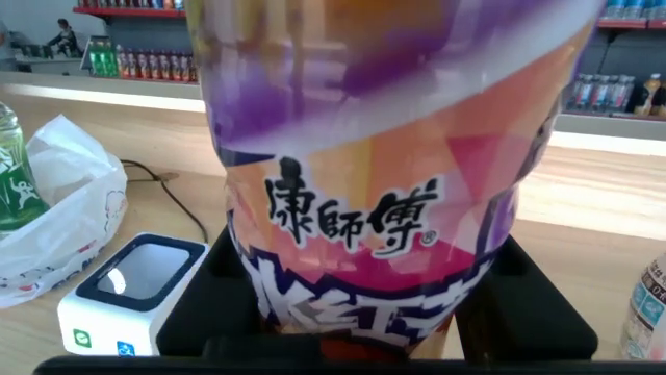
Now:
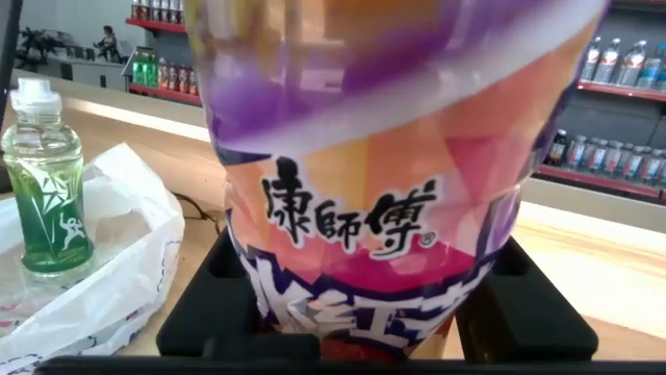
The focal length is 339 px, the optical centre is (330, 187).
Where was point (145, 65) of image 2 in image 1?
[102, 54]
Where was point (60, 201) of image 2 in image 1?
[7, 167]
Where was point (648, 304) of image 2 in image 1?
[531, 197]
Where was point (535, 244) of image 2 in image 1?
hidden
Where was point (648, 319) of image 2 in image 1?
[534, 209]
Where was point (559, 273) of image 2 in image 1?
hidden
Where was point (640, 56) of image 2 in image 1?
out of view
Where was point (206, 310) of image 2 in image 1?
on the gripper
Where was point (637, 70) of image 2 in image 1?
out of view
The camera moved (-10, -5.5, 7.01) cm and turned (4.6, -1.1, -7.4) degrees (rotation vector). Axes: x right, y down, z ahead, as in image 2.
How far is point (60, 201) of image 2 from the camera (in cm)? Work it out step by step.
Match in image 1: (7, 167)
Lens distortion: small
Corrected for the turn = (7, 167) rotated by (-4.6, 1.1, 7.4) degrees = (25, 154)
Parallax in y = 154 - 201 = -47 px
Pixels from centre = 154 - 187 = -33 px
Depth = (focal length · move down - pixels from centre · move ahead) / parallax = (339 · (-5.5) - (-33) · 7.01) / (-47) = (-1864.5 - (-231.33)) / (-47) = -1633.17 / (-47) = 34.7 cm
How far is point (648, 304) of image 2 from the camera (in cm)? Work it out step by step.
Match in image 1: (531, 197)
Lens distortion: small
Corrected for the turn = (531, 197) rotated by (-4.6, 1.1, 7.4) degrees = (537, 251)
Parallax in x = 537 - 648 = -111 px
Pixels from centre = 537 - 330 = 207 px
Depth = (focal length · move right - pixels from centre · move ahead) / parallax = (339 · (-10) - 207 · 7.01) / (-111) = (-3390 - 1451.07) / (-111) = -4841.07 / (-111) = 43.6 cm
